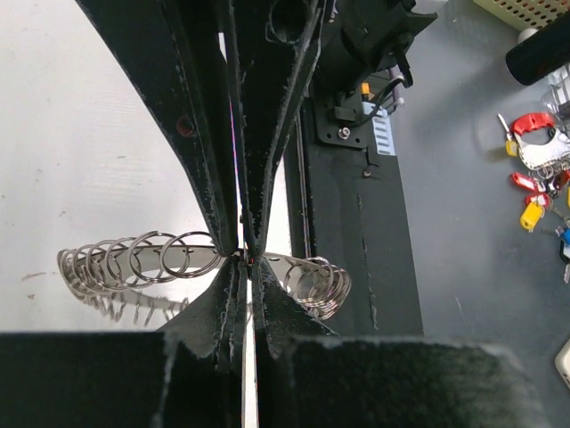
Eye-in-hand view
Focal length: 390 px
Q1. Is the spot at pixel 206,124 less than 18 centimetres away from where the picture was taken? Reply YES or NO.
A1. YES

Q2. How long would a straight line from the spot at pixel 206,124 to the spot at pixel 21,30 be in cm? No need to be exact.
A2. about 36 centimetres

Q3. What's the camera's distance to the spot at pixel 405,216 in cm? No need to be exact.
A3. about 48 centimetres

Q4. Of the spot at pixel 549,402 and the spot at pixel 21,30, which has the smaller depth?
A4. the spot at pixel 21,30

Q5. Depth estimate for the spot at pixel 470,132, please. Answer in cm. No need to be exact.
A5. about 58 centimetres

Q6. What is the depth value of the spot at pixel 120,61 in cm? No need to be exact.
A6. about 9 centimetres

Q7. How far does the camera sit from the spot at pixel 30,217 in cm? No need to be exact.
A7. about 30 centimetres

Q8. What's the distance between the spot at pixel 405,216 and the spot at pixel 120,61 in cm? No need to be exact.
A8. about 43 centimetres

